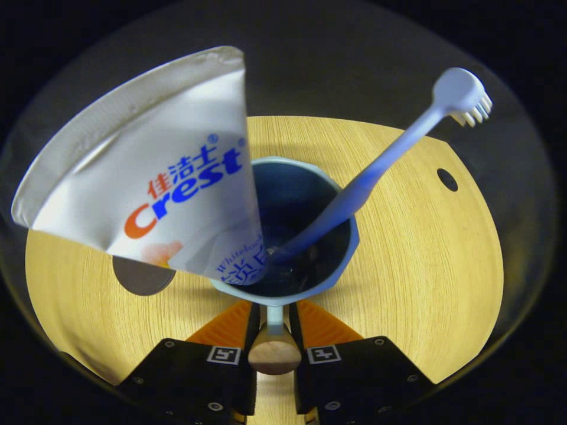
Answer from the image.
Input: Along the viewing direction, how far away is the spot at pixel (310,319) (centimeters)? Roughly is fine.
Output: Around 9 cm.
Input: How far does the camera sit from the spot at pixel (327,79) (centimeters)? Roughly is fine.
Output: The depth is 18 cm.
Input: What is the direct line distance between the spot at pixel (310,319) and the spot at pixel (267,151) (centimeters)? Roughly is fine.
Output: Close to 21 cm.
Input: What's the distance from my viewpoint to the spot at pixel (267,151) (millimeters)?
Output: The spot at pixel (267,151) sits about 229 mm away.
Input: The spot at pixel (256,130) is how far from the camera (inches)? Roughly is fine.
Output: Estimated at 10 in.
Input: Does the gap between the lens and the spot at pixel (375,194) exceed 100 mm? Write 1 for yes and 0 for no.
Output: 1
